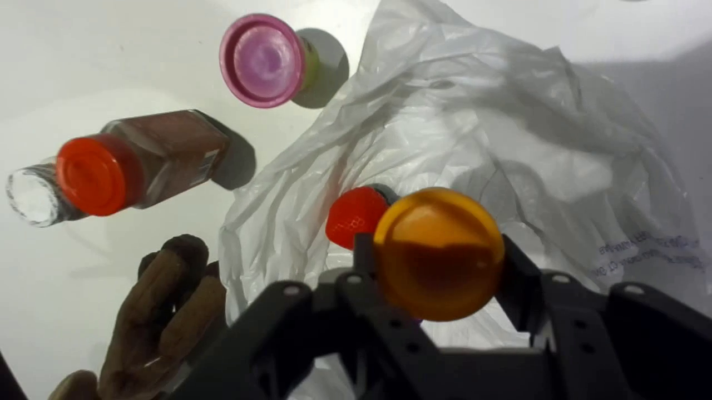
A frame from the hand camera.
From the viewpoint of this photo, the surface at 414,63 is 8.1 in away.
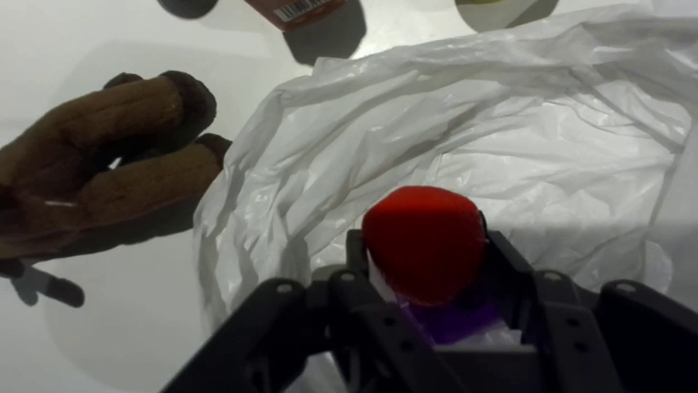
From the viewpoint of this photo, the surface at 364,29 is 8.9 in away.
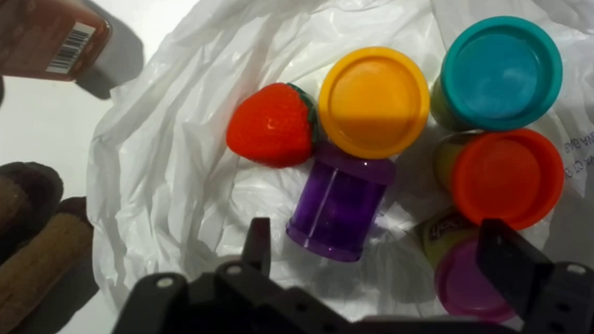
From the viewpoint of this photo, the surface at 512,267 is 5.2 in away.
